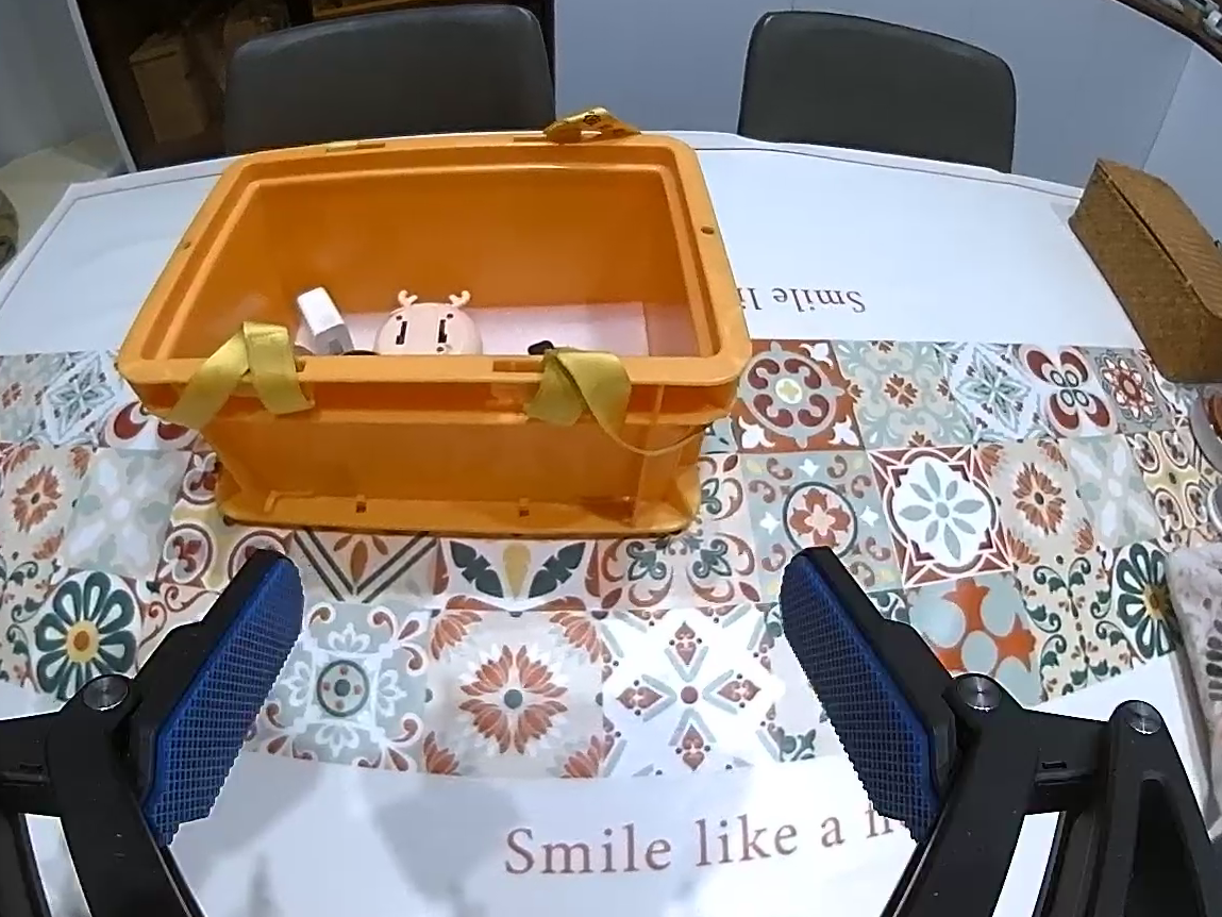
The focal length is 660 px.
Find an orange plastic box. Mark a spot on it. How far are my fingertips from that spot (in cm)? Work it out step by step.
Where the fingertips would meet: pixel (546, 559), depth ≈ 12.9 cm
Orange plastic box: pixel (539, 223), depth ≈ 41.2 cm
Forward = object depth − fingertip depth = 41.2 − 12.9 = 28.3 cm
Right of the fingertips ≈ -0.2 cm
Down from the fingertips ≈ -13.5 cm
Distance = √(forward² + right² + down²) = √(28.3² + (-0.2)² + (-13.5)²) = 31.4 cm
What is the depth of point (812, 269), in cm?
51.5
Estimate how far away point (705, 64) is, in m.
0.961
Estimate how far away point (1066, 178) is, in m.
1.128
